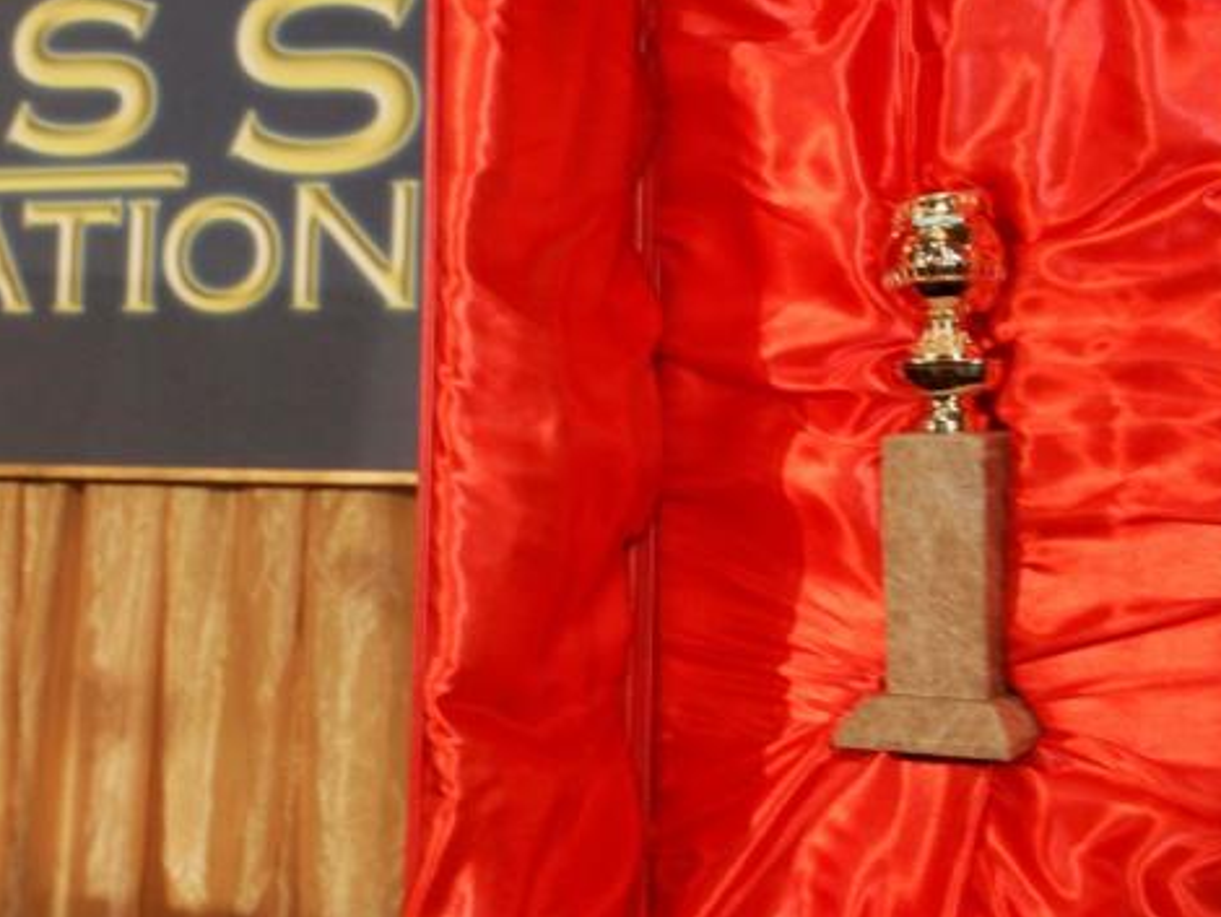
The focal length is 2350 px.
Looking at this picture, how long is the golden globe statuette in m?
0.270
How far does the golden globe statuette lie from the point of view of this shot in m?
1.120
